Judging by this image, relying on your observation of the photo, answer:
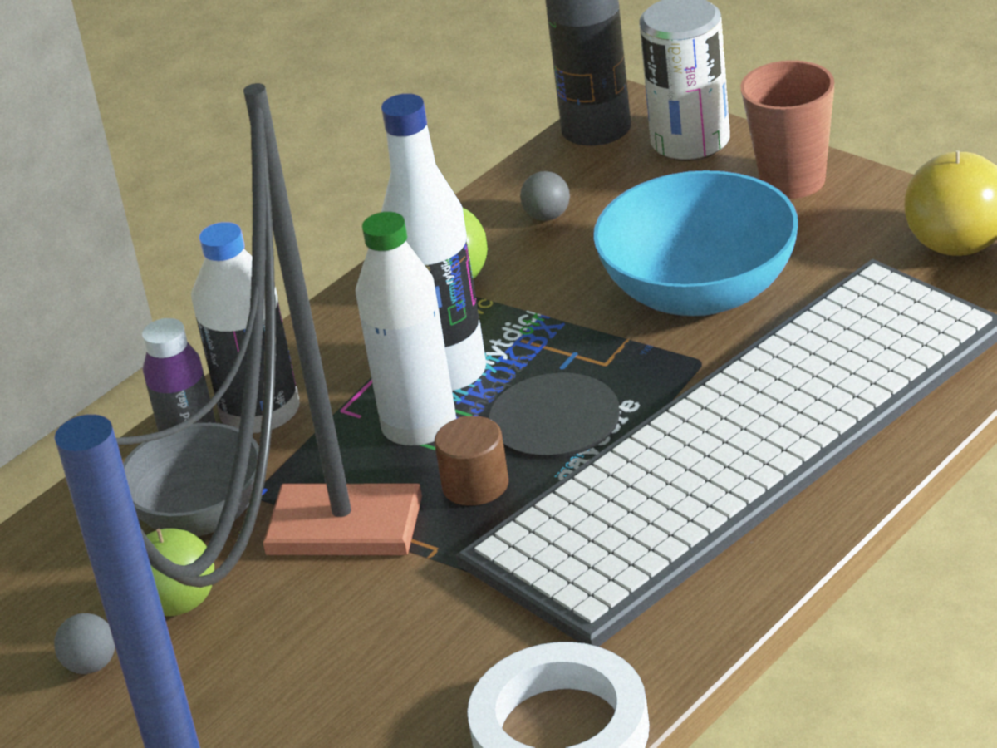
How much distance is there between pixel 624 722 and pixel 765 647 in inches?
5.17

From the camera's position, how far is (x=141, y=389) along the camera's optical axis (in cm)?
348.6

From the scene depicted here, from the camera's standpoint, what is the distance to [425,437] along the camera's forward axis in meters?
1.802

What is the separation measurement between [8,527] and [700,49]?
667 mm

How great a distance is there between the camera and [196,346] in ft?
11.649

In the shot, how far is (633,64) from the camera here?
403.0 cm

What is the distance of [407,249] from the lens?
173.1cm

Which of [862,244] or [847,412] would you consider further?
[862,244]

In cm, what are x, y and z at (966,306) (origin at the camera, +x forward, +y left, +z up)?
(183.0, -34.4, 5.0)

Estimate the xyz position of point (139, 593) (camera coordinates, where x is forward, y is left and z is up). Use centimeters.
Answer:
(126.9, 18.3, -11.2)

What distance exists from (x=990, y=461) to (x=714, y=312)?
137.5cm

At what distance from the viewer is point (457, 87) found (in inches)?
158.97

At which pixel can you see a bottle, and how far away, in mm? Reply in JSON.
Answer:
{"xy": [434, 233], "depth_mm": 1769}

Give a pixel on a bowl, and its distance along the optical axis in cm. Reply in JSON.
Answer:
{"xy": [696, 240], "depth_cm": 195.1}

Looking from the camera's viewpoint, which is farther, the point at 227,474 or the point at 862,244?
the point at 862,244

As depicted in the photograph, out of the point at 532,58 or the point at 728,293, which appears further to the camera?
the point at 532,58

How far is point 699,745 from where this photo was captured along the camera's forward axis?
2.819 m

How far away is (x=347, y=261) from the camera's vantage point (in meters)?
3.677

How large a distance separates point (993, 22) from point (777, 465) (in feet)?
8.033
